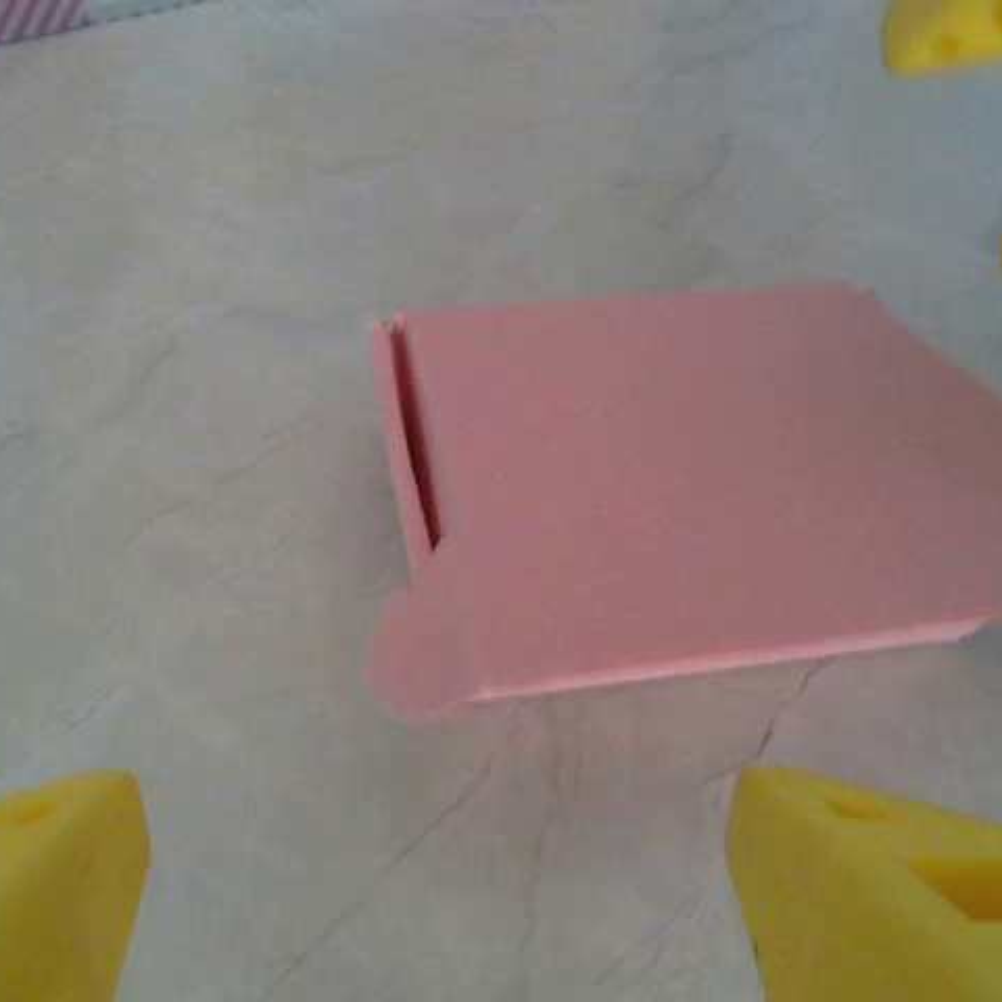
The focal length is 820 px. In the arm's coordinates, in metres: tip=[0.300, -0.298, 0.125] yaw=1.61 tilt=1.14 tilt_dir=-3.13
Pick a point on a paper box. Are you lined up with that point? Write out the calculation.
Paper box: pixel (694, 493)
Going straight down, the gripper lands at: (407, 982)
Gap right in the picture ≈ 0.060 m
Gap up in the picture ≈ 0.085 m
Picture right, in the arm's axes = (cos(yaw), sin(yaw)) = (cos(1.61), sin(1.61)) = (-0.039, 0.999)
Picture up, in the arm's axes = (-sin(yaw), cos(yaw)) = (-0.999, -0.039)
Move = gap right × picture right + gap up × picture up = 0.060 × (-0.039, 0.999) + 0.085 × (-0.999, -0.039) = (-0.087, 0.057) m
New position = tip + move = (0.300, -0.298) + (-0.087, 0.057) = (0.213, -0.241) m
Length of the move = √((-0.087)² + 0.057²) = 0.104 m
Lined up (within 0.02 m)? 0.104 ≥ 0.02, so no
